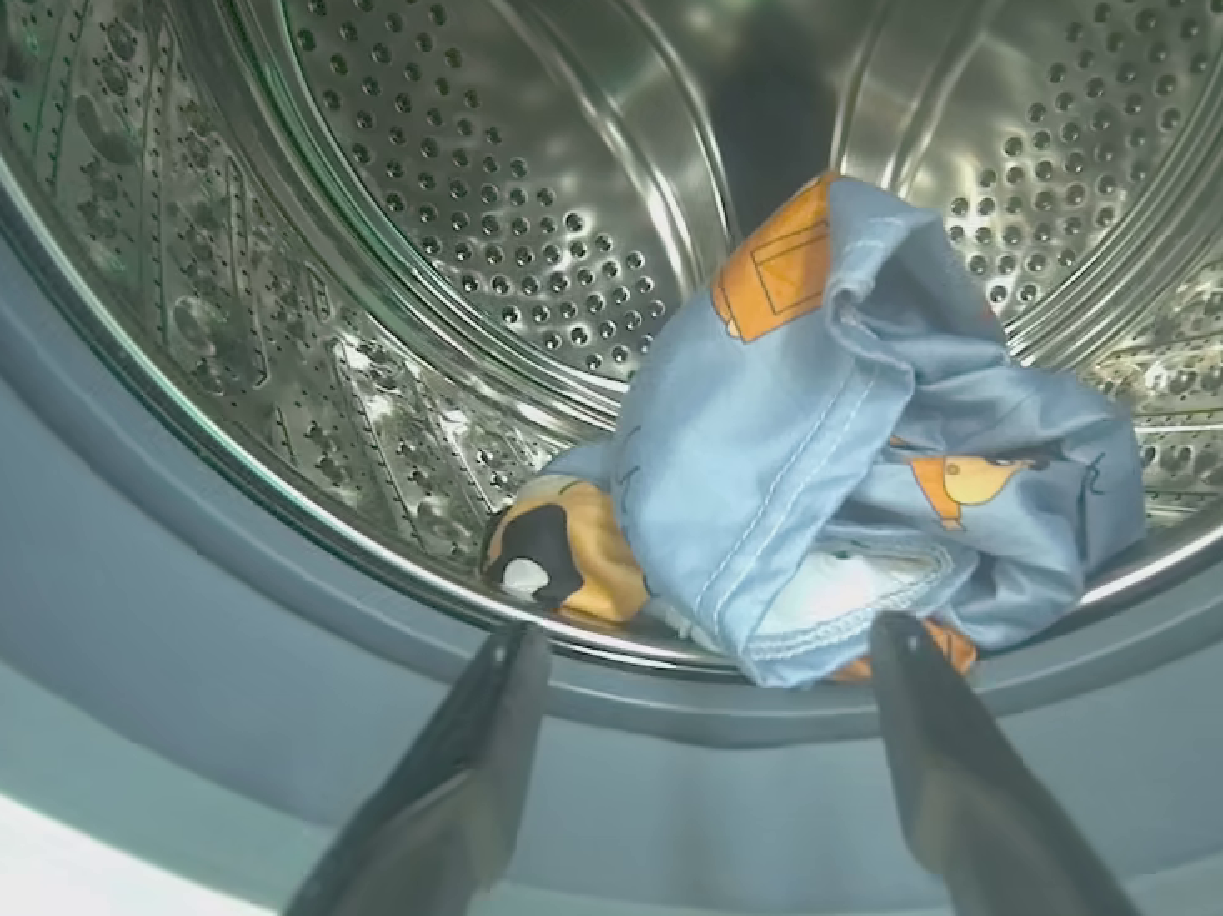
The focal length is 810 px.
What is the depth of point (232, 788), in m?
0.123
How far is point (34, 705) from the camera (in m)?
0.110
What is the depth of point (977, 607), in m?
0.180
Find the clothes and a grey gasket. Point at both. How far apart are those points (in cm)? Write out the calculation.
Clothes: at (830, 448), depth ≈ 16.6 cm
Grey gasket: at (79, 580), depth ≈ 12.3 cm
Offset across the image ≈ 12.4 cm
Depth offset = 16.6 - 12.3 = 4.3 cm
Distance = √(offset across the image² + depth offset²) = √(12.4² + 4.3²) = 13.1 cm
